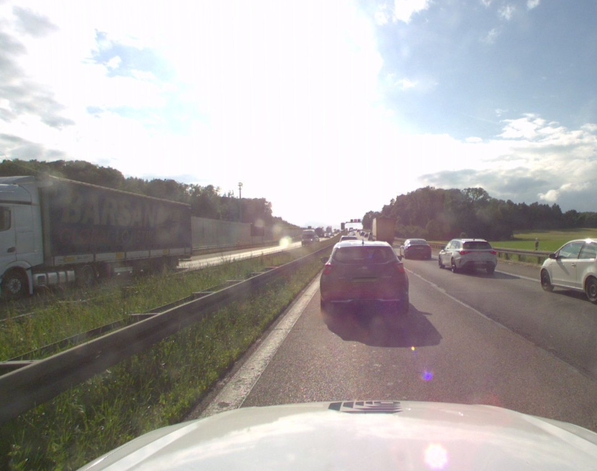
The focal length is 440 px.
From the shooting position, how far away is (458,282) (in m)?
14.1

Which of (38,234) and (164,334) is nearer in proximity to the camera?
(164,334)

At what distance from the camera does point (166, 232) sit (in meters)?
25.8

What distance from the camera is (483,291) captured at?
37.3 ft

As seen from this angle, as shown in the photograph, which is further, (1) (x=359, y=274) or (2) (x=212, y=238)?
(2) (x=212, y=238)

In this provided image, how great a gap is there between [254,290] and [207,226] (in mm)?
70361

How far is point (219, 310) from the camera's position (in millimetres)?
7573

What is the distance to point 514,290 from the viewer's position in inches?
445

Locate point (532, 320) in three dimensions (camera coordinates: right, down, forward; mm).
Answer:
(4143, 1488, 7271)

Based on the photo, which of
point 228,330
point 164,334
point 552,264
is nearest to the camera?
point 164,334

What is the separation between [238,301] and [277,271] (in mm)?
3782

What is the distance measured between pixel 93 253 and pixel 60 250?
6.41 ft

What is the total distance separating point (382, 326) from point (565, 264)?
591 cm

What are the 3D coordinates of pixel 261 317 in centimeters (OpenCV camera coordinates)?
(-61, 147, 816)

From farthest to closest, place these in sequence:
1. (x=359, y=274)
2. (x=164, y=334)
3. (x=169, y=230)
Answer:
(x=169, y=230), (x=359, y=274), (x=164, y=334)

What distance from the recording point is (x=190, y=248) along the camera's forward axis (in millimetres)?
29209

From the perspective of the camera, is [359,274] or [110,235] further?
[110,235]

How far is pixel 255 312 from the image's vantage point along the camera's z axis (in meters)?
8.36

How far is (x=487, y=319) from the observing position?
7476mm

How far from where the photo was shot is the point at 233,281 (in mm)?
9244

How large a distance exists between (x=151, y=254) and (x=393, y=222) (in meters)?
41.3

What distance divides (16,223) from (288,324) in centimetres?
1374

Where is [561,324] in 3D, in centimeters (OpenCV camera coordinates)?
(443, 148, 684)
